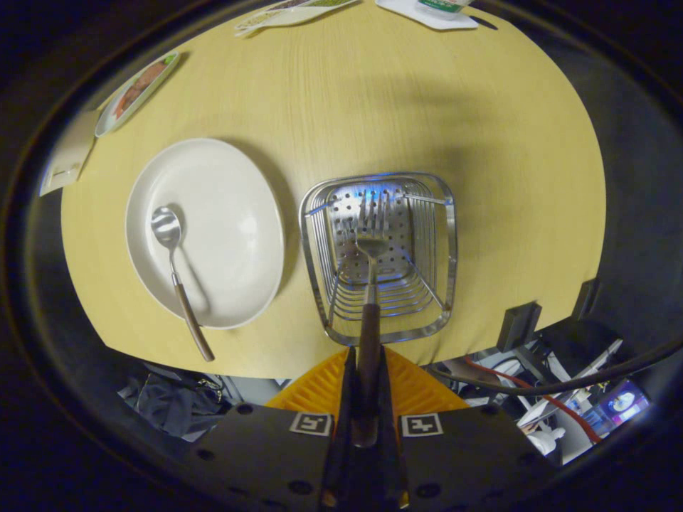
[INFO] sensor-to-spot at x=516, y=215 distance (m): 0.20
[INFO] camera depth of the spot at x=329, y=125 (m): 0.18
[INFO] measured depth of the spot at x=452, y=120 (m): 0.17
[INFO] the spot at x=534, y=193-the spot at x=529, y=273 closer to camera: spot at x=534, y=193
[INFO] the spot at x=303, y=149 depth from viewpoint (m): 0.19
[INFO] distance camera to the spot at x=483, y=207 (m): 0.20
